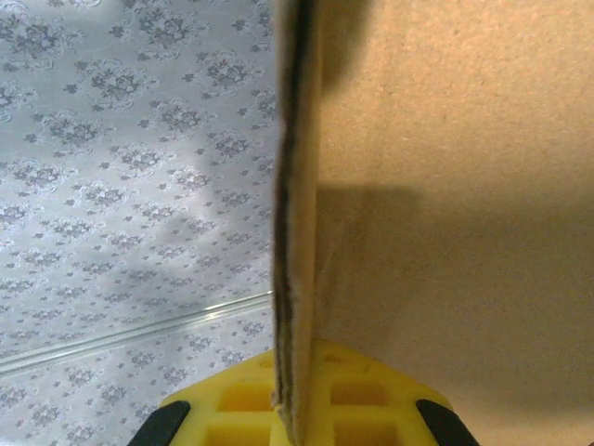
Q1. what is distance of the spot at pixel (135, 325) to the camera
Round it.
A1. 84 centimetres

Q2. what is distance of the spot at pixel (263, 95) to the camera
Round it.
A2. 49 centimetres

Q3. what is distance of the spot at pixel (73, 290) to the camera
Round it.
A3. 68 centimetres

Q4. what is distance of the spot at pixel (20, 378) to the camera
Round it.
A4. 78 centimetres

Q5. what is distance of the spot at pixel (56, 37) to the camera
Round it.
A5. 36 centimetres

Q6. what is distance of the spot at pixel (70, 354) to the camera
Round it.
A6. 81 centimetres

